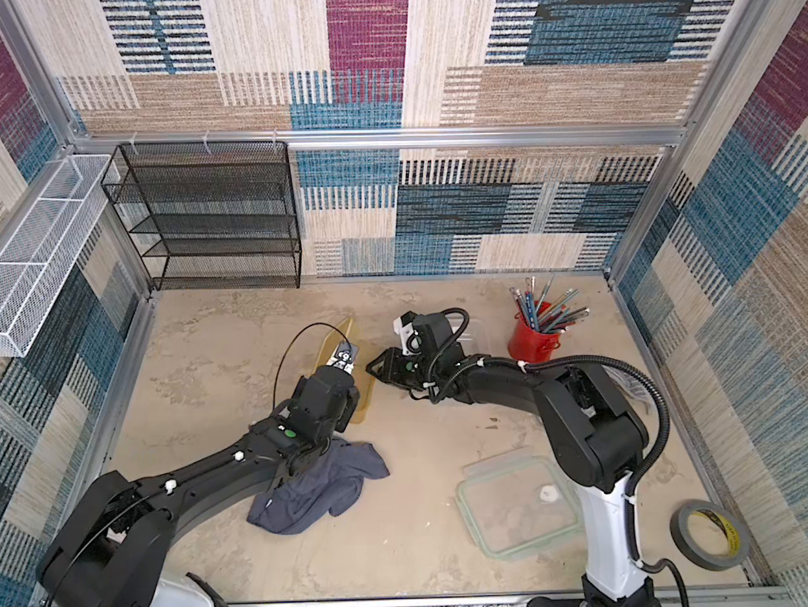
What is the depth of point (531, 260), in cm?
125.0
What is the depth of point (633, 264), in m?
1.193
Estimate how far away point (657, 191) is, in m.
1.049
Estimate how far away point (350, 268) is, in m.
1.248
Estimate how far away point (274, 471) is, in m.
0.585
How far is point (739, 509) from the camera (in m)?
0.879
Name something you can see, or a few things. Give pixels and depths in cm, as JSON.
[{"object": "clear lid green rim", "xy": [511, 503], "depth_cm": 87.9}, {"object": "black mesh shelf rack", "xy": [200, 214], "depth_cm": 111.7}, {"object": "red pencil cup", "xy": [529, 344], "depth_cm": 103.6}, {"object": "grey tape roll", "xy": [682, 514], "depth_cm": 83.7}]
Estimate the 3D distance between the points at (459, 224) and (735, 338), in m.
0.583
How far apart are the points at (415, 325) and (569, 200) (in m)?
0.547
